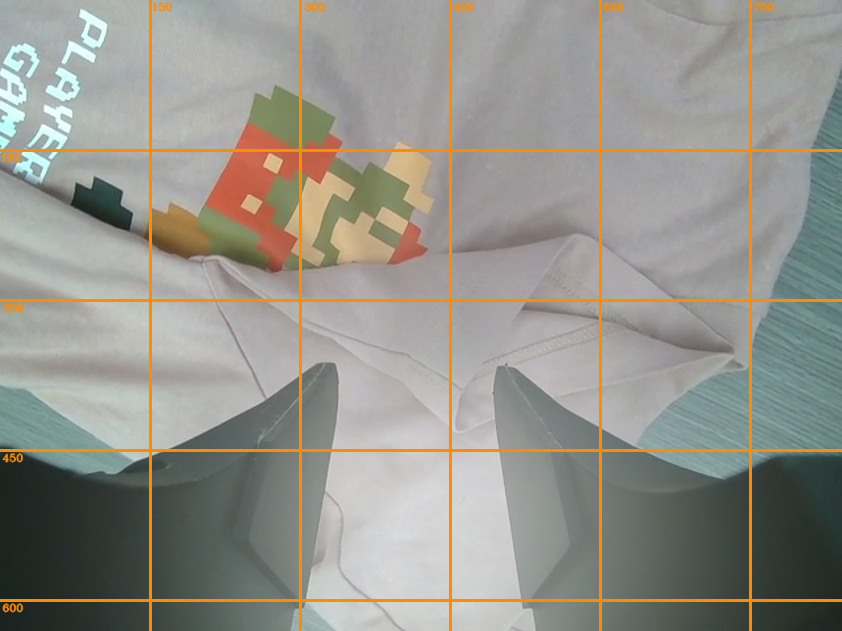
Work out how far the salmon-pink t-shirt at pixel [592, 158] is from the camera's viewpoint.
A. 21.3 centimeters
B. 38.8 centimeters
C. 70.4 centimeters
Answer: A. 21.3 centimeters
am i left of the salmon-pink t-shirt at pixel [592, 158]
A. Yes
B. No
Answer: A. Yes
